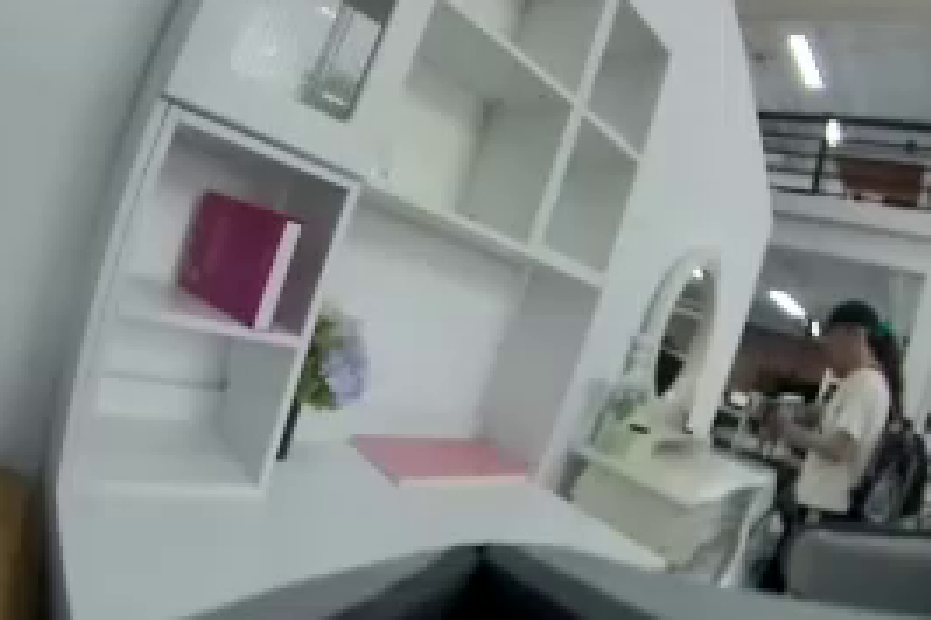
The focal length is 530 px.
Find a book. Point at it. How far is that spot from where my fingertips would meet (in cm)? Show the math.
Where the fingertips would meet: at (488, 532), depth ≈ 11.0 cm
Book: at (243, 260), depth ≈ 72.6 cm
Forward = object depth - fingertip depth = 72.6 - 11.0 = 61.6 cm
Right of the fingertips ≈ -30.7 cm
Down from the fingertips ≈ -9.6 cm
Distance = √(forward² + right² + down²) = √(61.6² + (-30.7)² + (-9.6)²) = 69.5 cm
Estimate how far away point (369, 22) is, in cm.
68.6
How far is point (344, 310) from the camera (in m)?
1.057
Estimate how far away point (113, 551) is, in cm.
51.0
